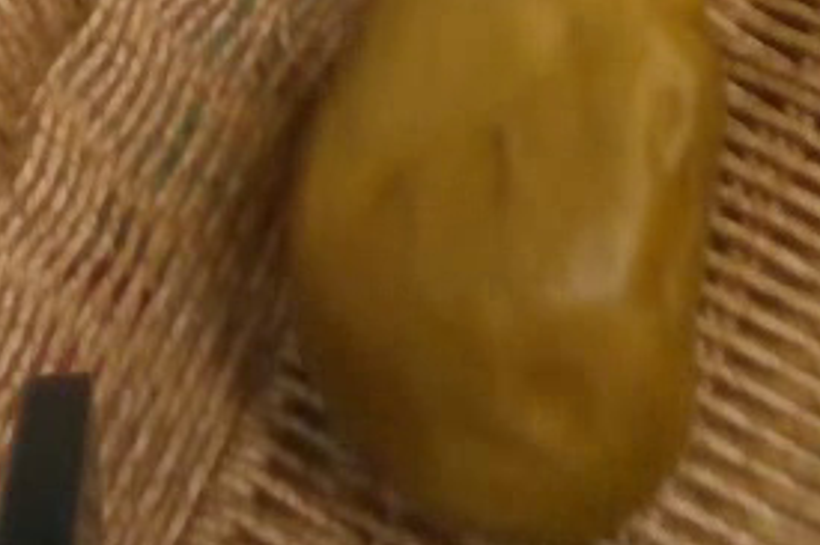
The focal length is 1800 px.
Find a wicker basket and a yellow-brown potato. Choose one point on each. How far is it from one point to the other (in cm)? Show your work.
Wicker basket: pixel (99, 81), depth ≈ 26.6 cm
Yellow-brown potato: pixel (511, 218), depth ≈ 24.1 cm
Offset in the image plane ≈ 5.9 cm
Depth offset = 26.6 - 24.1 = 2.5 cm
Straight-line distance = sqrt(offset in the image plane^2 + depth offset^2) = sqrt(5.9^2 + 2.5^2) = 6.4 cm
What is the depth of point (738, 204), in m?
0.283
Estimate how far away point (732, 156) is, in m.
0.289
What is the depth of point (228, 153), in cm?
28.6
